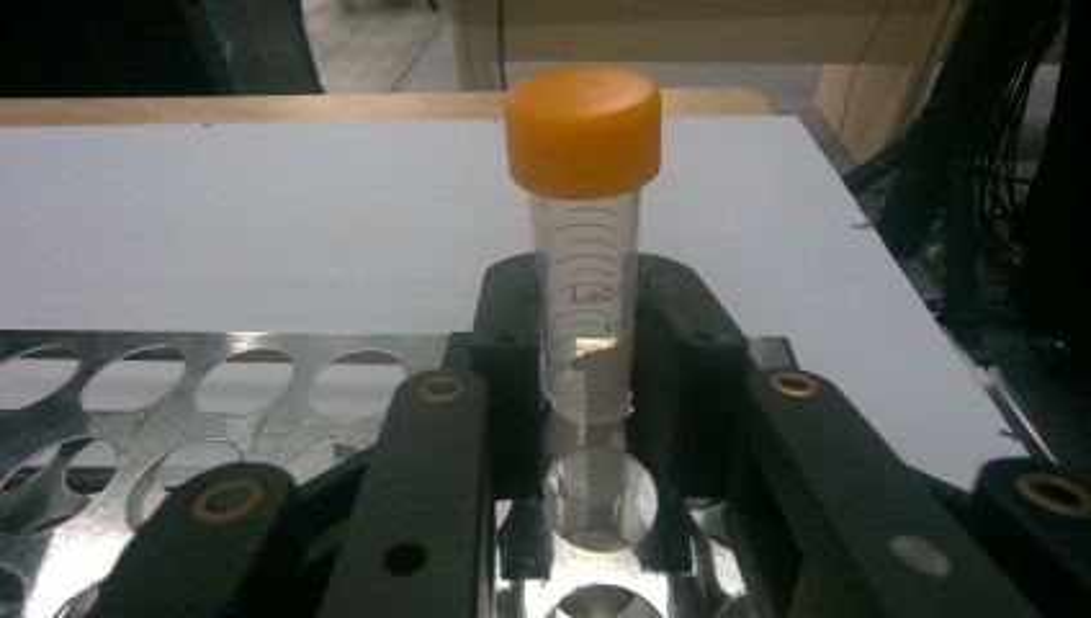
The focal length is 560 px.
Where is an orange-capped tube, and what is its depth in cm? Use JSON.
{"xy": [580, 109], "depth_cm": 6.1}
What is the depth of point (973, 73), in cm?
105.2
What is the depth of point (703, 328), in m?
0.075
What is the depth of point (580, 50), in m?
1.437
